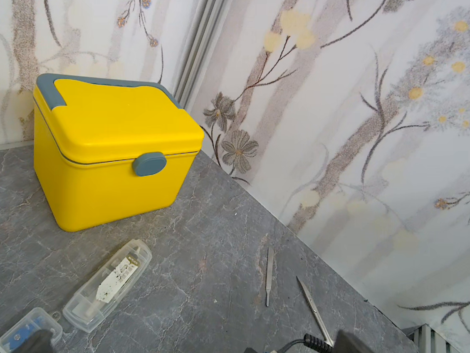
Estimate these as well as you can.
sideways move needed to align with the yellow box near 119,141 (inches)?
3 to the left
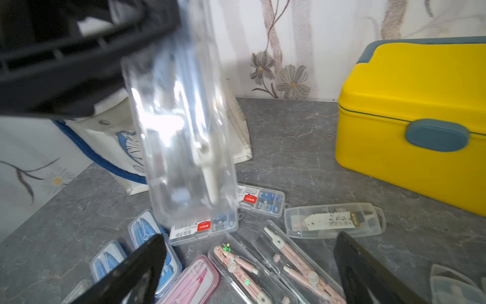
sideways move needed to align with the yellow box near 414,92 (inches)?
7 to the right
